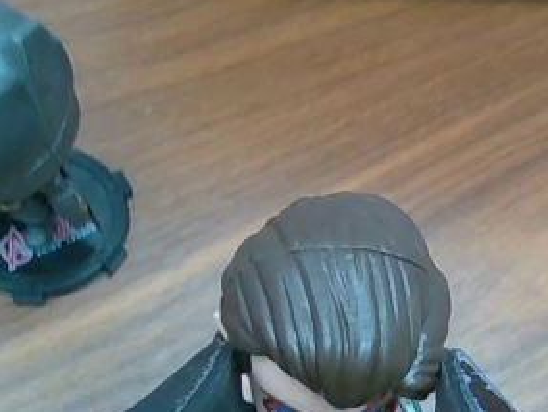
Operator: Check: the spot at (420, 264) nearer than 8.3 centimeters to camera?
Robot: No.
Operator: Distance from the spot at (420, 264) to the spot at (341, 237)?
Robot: Approximately 1.4 centimeters.
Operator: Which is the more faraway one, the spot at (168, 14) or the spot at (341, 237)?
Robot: The spot at (168, 14).
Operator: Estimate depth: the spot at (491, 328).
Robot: Approximately 25.5 centimeters.
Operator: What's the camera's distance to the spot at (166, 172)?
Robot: Approximately 27.1 centimeters.
